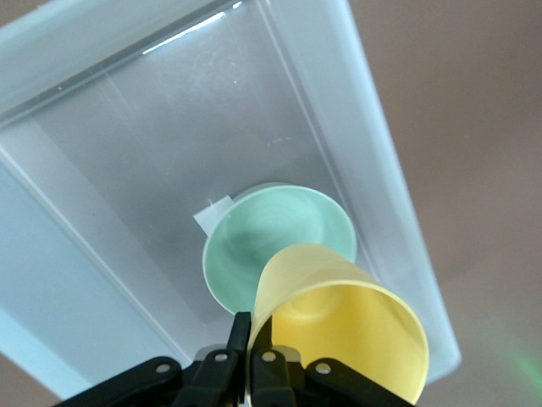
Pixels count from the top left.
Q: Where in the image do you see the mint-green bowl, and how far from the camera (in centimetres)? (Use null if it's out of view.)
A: (x=275, y=237), 29.8 cm
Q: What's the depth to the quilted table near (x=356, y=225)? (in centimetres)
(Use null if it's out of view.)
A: null
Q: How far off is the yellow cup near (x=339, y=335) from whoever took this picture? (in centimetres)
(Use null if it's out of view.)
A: 20.1 cm
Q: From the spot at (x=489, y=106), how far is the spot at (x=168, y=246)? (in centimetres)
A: 31.0 cm
